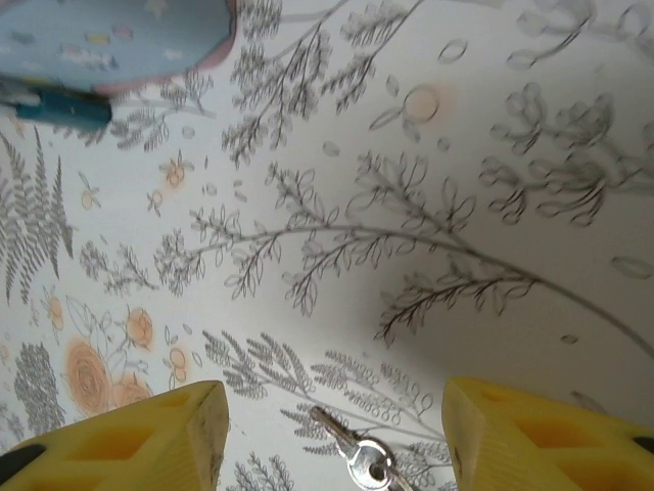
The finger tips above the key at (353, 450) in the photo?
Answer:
Yes.
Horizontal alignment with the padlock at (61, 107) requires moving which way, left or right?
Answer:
Left.
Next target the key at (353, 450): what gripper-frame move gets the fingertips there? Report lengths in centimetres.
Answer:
Right 0.6 cm, down 3.5 cm and forward 1.3 cm.
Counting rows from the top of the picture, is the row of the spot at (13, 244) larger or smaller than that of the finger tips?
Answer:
Smaller.
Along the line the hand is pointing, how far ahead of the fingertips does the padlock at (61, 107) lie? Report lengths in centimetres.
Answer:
9.3 cm.
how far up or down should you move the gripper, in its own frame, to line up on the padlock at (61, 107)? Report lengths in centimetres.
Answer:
Up 5.5 cm.
